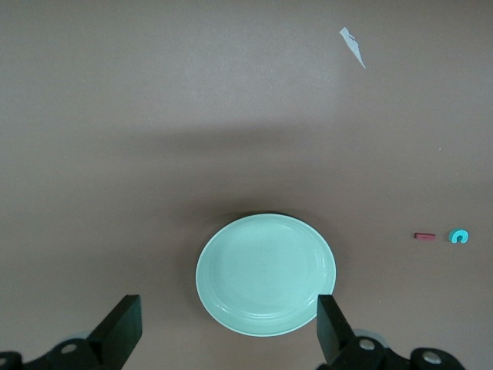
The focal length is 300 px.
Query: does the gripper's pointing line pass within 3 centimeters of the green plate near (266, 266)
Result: No.
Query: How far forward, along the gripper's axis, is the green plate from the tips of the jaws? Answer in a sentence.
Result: Ignoring sideways offset, the green plate is ahead of the fingertips along the gripper's pointing direction by 26.6 centimeters.
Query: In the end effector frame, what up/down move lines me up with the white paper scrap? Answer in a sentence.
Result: In tool coordinates, the vertical delta from the gripper's pointing axis to the white paper scrap is 22.6 centimeters up.
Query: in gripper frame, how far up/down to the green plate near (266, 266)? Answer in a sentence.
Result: In the gripper's frame, the vertical correction needed to align with the green plate near (266, 266) is 7.5 centimeters down.
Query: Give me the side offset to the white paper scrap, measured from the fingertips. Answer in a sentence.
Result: The horizontal offset in the image from the tool tip to the white paper scrap is 13.3 centimeters right.
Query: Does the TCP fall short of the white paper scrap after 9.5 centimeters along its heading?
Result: Yes.
